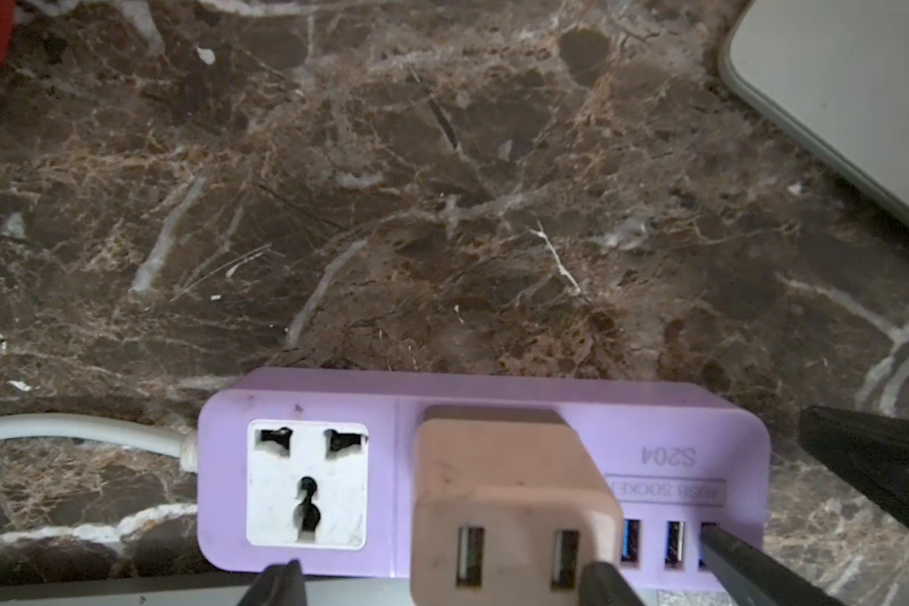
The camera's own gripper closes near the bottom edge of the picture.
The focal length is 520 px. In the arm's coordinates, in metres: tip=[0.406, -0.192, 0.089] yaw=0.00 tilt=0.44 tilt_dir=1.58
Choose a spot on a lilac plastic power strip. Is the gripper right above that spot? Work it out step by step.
Lilac plastic power strip: at (390, 399)
Going straight down, the gripper lands at: (435, 586)
Error right in the image ≈ -0.012 m
Error up in the image ≈ 0.023 m
Image right, in the arm's axes = (cos(yaw), sin(yaw)) = (cos(0.00), sin(0.00)) = (1.000, 0.000)
Image up, in the arm's axes = (-sin(yaw), cos(yaw)) = (0.000, 1.000)
Move = error right × image right + error up × image up = -0.012 × (1.000, 0.000) + 0.023 × (0.000, 1.000) = (-0.012, 0.023) m
Target = tip + move = (0.406, -0.192) + (-0.012, 0.023) = (0.394, -0.169) m
Length of the move = √((-0.012)² + 0.023²) = 0.026 m
Lined up (within 0.02 m)? 0.026 ≥ 0.02, so no
